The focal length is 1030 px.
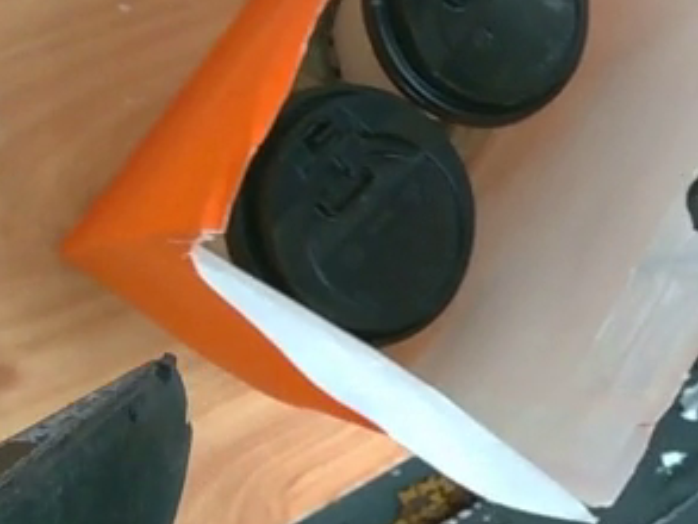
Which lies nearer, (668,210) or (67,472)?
(67,472)

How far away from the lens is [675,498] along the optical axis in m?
0.541

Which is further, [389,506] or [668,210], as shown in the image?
[389,506]

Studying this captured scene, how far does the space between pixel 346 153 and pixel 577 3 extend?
0.116 m

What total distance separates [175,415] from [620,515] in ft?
1.418

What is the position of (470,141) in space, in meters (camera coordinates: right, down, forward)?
(0.052, -0.050, 0.428)

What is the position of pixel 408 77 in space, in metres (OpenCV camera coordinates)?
(0.022, -0.065, 0.364)

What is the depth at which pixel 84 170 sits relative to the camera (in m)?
0.448

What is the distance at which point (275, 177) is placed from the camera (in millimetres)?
325

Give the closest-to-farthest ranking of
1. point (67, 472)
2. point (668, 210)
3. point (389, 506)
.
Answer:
point (67, 472), point (668, 210), point (389, 506)

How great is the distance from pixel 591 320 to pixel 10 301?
255 mm

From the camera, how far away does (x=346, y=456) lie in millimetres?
481

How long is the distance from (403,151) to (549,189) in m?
0.057

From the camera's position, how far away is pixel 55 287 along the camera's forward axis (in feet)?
1.452

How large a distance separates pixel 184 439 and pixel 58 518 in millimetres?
44

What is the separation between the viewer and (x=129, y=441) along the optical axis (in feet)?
0.415

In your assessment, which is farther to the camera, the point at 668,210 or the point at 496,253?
the point at 496,253

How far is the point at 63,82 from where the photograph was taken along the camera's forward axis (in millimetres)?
446

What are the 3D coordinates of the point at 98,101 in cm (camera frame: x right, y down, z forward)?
(-10.3, -6.8, 45.0)

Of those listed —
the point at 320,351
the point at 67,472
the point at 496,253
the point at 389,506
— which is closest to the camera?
the point at 67,472

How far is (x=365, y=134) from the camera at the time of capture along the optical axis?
1.106 feet

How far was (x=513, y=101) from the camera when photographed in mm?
372

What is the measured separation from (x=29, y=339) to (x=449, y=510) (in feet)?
0.703
